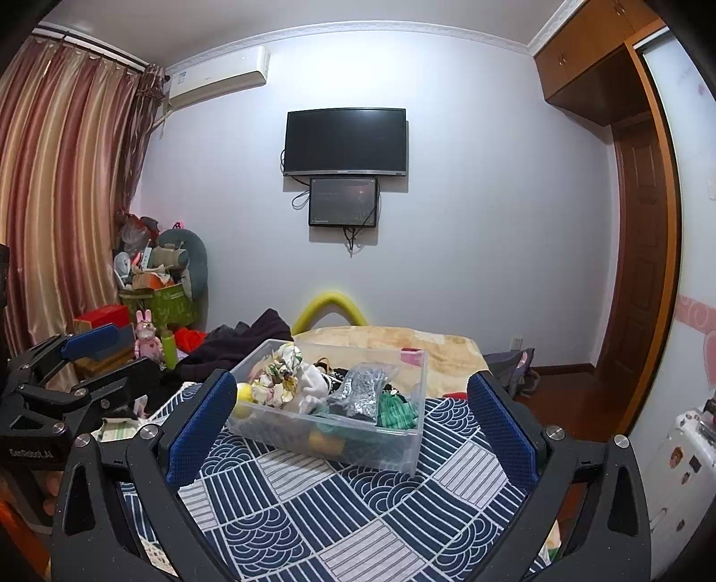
Roughly how far is the black television @ [345, 141] from the smaller screen @ [343, 202] in the actual scene?
A: 0.22 m B: 0.62 m C: 0.13 m D: 0.37 m
D
How far back from the lens is the pink rabbit toy @ [148, 336]?
A: 0.20 m B: 0.33 m C: 0.93 m D: 0.55 m
C
Would you say the smaller screen @ [343, 202] sits under 3 m away from the camera?
A: No B: Yes
B
